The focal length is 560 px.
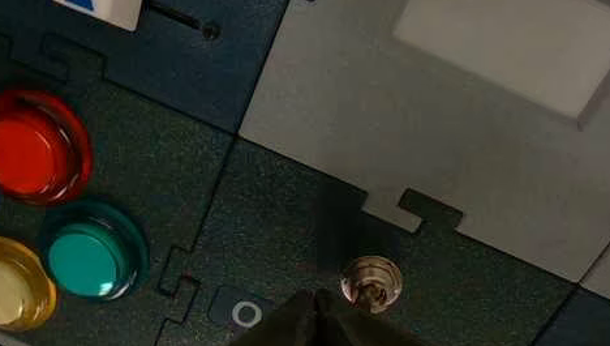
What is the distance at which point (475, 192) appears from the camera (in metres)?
0.144

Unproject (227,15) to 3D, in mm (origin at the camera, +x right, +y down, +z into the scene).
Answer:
(-19, -38, 135)

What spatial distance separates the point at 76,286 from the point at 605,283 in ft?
0.480

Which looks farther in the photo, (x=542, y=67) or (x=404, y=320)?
(x=404, y=320)

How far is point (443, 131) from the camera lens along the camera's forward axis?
140 millimetres

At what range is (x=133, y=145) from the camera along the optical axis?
0.487 feet

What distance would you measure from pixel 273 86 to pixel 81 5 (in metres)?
0.048

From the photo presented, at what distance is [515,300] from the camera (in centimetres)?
15.4

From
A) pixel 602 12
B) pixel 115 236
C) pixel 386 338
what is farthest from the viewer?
pixel 115 236

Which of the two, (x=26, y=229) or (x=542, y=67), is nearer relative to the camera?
(x=542, y=67)

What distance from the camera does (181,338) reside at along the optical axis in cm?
16.8

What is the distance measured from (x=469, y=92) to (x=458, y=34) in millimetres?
14

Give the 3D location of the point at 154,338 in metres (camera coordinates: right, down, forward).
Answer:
(-0.047, 0.052, 0.169)

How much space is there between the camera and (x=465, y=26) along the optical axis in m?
0.132

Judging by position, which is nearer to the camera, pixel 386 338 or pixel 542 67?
pixel 386 338

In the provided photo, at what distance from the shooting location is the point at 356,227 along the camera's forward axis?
0.151 metres

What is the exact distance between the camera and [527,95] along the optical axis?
0.136 metres

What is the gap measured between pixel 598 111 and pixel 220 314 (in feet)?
0.373

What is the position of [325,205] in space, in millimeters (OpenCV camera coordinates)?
(5, 9, 149)

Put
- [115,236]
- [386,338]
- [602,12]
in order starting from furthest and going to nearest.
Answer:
[115,236] → [602,12] → [386,338]

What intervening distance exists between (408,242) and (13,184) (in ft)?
0.356

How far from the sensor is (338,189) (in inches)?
5.80

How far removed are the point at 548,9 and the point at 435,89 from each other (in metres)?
0.029
